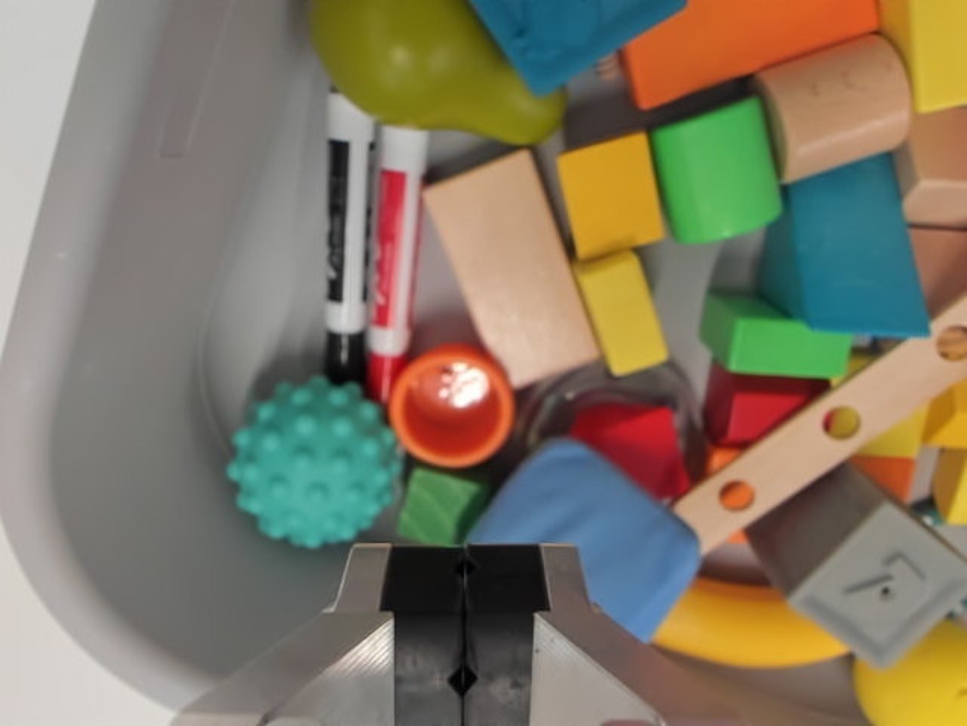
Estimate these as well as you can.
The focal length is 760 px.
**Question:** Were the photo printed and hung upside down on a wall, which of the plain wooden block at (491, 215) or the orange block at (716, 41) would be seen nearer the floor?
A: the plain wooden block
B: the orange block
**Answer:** B

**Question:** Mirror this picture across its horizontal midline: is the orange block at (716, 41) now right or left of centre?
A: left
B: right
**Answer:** B

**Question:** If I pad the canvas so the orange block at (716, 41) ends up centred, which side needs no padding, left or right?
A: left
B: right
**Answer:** A

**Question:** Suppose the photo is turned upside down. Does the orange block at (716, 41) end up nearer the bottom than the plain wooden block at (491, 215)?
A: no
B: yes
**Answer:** B

